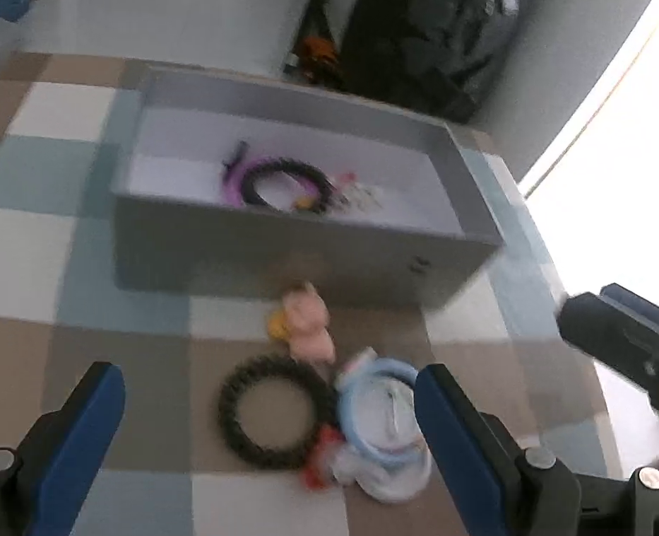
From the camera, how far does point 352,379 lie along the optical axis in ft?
0.613

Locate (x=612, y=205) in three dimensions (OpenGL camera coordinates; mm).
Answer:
(425, 88, -545)

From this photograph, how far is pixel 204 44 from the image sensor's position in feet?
3.616

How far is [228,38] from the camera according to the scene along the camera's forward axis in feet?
3.822

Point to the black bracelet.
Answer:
(265, 417)

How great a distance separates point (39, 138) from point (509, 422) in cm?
32.0

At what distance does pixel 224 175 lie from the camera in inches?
9.29

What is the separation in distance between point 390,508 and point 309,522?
1.49 inches

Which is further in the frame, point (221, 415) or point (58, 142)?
point (58, 142)

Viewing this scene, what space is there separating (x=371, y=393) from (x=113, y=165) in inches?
7.32

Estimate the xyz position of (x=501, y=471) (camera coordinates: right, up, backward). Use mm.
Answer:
(33, -37, -70)

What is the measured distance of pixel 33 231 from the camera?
0.590 feet

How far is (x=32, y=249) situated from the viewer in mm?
174

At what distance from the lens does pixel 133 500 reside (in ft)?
0.443

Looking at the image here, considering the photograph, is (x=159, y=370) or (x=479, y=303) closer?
(x=159, y=370)

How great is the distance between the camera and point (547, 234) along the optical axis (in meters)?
0.582

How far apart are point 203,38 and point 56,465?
131.8 centimetres

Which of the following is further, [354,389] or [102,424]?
[354,389]

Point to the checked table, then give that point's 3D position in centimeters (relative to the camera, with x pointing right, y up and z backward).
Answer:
(141, 484), at (-6.9, -8.4, -14.0)
